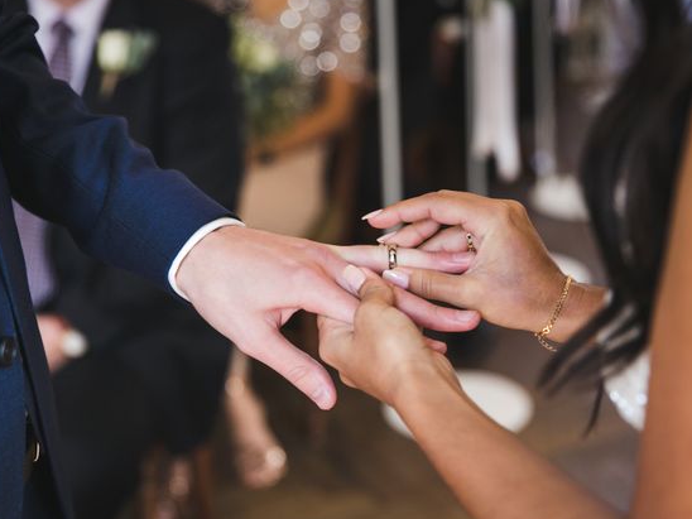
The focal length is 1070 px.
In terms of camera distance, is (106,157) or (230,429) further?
(230,429)

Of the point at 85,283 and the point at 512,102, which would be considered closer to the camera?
the point at 85,283

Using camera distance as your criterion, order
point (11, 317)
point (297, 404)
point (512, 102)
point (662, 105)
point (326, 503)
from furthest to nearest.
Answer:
1. point (512, 102)
2. point (297, 404)
3. point (326, 503)
4. point (11, 317)
5. point (662, 105)

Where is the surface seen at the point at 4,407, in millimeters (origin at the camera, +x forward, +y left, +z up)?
(1012, 322, -139)

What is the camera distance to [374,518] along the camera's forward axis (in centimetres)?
256

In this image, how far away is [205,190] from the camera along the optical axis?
2.23 m

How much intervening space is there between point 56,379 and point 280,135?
3.80 ft

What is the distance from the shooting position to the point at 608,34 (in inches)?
188

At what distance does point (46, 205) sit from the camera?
1.15 metres

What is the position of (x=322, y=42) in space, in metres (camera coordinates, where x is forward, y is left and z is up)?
(3.21, 0.07, 0.65)

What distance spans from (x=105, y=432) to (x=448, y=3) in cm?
245

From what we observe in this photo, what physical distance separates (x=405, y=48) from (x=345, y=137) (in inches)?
35.8

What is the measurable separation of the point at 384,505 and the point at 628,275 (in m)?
1.86

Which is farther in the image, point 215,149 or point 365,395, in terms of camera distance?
point 365,395

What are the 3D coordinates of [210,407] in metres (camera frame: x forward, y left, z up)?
(2.31, 0.29, -0.32)

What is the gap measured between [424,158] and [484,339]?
774mm

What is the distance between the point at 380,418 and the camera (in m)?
3.05

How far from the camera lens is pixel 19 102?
1.10 metres

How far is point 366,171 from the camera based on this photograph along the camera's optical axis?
385 centimetres

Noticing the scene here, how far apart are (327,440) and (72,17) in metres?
1.36

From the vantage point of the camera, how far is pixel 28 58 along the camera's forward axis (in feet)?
3.77

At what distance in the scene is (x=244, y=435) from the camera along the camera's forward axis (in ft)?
9.37

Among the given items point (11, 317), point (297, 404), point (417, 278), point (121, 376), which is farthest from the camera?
point (297, 404)
